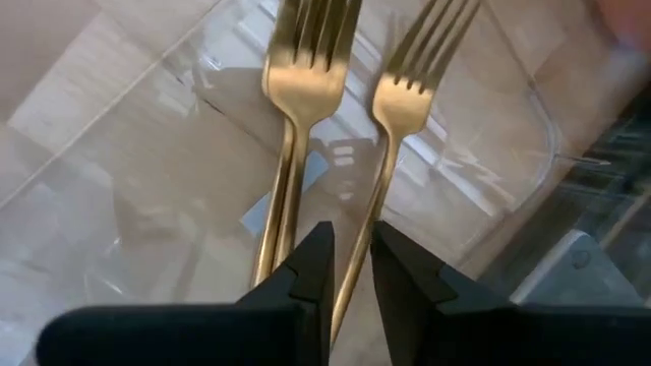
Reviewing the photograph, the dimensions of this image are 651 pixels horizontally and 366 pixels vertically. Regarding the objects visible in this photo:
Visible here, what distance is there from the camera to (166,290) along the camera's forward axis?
4.98 inches

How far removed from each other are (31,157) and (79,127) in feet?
0.059

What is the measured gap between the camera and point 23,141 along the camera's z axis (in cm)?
10.6

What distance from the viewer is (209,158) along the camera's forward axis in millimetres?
119

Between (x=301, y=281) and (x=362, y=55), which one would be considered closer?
(x=301, y=281)

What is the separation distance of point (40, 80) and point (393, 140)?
0.393 feet

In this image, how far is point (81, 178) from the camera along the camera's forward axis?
11.2 cm

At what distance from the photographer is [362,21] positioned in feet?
0.397

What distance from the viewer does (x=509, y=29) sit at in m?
0.135

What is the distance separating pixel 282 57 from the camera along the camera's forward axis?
0.107 m

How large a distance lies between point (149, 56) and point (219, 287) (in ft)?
0.287

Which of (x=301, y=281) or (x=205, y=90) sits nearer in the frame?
(x=301, y=281)

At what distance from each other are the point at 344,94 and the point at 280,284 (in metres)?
0.082

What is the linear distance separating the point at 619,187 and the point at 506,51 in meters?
0.082

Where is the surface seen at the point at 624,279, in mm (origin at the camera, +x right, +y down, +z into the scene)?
(137, 44, 150)

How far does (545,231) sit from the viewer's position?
0.149m

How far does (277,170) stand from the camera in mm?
119

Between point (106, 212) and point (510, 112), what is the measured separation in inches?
6.53

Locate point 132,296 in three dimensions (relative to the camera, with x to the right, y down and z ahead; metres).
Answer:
(-0.072, 0.043, 0.124)

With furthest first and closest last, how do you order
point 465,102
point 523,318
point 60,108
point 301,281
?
1. point 465,102
2. point 60,108
3. point 301,281
4. point 523,318

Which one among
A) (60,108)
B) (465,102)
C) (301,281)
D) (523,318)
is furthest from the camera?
(465,102)

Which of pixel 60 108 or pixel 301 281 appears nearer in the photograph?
pixel 301 281

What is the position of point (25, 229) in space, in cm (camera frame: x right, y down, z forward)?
(-10.1, 1.5, 11.1)
